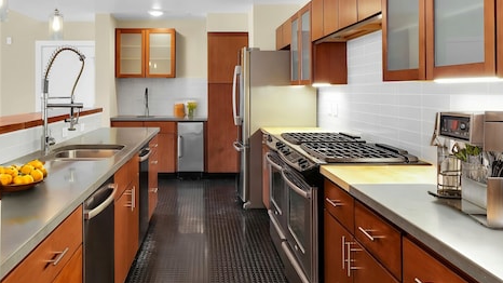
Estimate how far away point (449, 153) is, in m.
1.559
